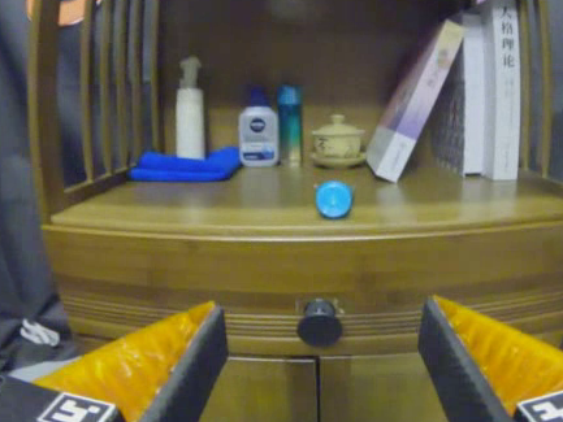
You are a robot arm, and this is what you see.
How much distance separates the camera from the lidded ceramic pot? Reply in plain English. From where the picture was taken, the lidded ceramic pot is about 60.1 cm away.
countertop visible? True or false? True.
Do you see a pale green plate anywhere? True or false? False.
Does the spot at pixel (320, 255) or the spot at pixel (233, 187) sit farther from the camera? Reply in plain English. Of the two, the spot at pixel (320, 255) and the spot at pixel (233, 187), the farther is the spot at pixel (233, 187).
For this image, determine the depth of the wooden cabinet at pixel (320, 253). Reply in plain English. From the lens, the wooden cabinet at pixel (320, 253) is about 35.7 cm away.
